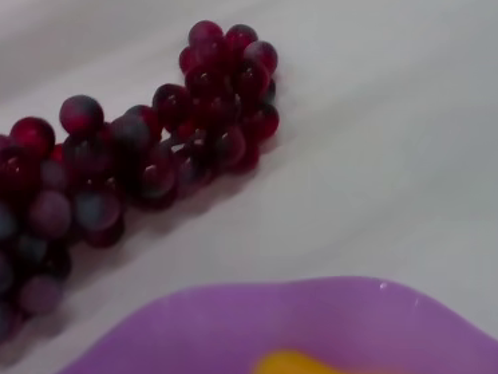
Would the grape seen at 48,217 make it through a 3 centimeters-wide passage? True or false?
true
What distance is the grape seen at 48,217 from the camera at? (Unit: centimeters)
29.3
